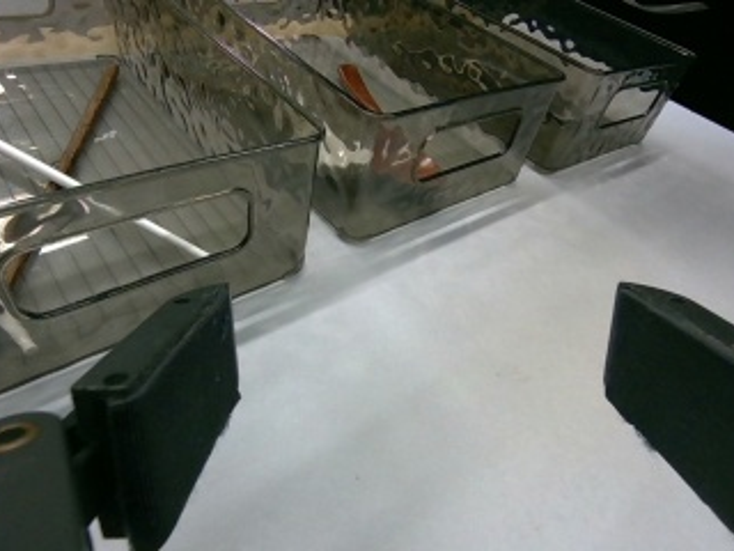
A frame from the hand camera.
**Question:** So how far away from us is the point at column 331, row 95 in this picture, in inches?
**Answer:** about 9.0 inches

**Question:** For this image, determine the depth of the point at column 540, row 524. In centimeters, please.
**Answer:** about 17.8 centimeters

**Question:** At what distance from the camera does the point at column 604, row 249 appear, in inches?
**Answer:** about 12.1 inches

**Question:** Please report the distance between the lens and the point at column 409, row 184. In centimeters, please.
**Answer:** about 26.2 centimeters

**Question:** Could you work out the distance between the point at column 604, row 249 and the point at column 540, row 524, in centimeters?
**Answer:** about 19.0 centimeters

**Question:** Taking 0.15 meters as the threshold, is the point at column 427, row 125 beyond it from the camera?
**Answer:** yes

